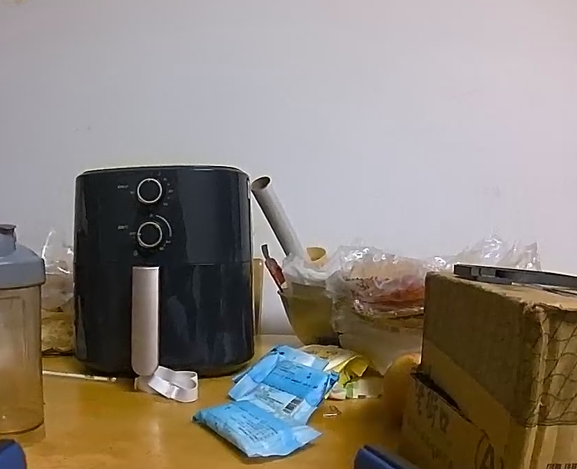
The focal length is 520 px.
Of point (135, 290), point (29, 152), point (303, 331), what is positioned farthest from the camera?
point (29, 152)

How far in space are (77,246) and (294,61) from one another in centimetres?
70.1

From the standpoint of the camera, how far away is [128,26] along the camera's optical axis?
1.095 metres

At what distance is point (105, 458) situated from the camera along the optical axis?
39.0 cm

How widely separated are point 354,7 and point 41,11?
74.8 centimetres

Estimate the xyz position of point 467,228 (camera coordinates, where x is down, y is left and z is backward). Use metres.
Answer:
(-0.028, -0.444, -1.224)

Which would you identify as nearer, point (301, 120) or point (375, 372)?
point (375, 372)

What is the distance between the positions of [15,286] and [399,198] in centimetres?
94.8

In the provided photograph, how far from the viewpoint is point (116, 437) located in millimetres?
444

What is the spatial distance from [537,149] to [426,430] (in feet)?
3.594

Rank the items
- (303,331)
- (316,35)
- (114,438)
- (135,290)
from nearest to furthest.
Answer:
(114,438) < (135,290) < (303,331) < (316,35)

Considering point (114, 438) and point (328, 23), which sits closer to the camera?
point (114, 438)

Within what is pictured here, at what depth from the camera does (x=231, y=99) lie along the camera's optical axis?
44.53 inches

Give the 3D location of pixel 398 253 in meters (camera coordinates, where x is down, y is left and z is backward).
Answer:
(0.038, -0.258, -1.193)

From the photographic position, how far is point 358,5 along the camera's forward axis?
118.5 cm

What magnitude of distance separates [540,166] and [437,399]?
1.081 metres

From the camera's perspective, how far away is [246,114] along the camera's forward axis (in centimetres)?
113.6

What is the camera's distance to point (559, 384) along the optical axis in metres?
0.248

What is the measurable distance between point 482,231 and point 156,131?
0.811m

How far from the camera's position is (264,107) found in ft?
3.750

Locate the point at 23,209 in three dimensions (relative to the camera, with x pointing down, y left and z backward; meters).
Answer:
(-0.072, 0.585, -1.048)

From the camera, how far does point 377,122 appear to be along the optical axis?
1.186m
